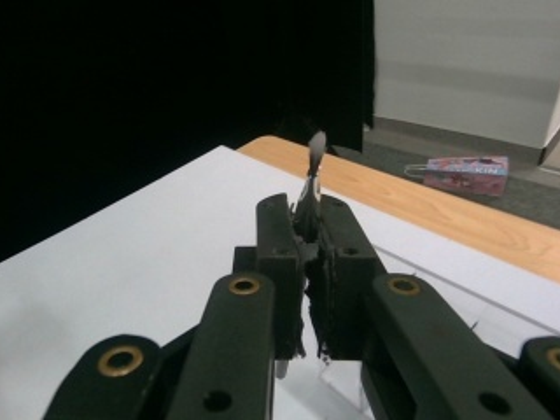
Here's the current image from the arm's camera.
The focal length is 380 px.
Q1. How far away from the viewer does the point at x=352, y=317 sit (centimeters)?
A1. Around 8.0 centimeters.

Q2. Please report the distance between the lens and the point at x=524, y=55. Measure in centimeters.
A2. Around 143.2 centimeters.

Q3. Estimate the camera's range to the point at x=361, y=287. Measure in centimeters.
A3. Around 7.9 centimeters.

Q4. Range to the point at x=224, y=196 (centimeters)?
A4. Around 52.2 centimeters.

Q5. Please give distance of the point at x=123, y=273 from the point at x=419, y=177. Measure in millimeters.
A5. Around 1433 millimeters.

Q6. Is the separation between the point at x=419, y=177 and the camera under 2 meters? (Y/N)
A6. Y.

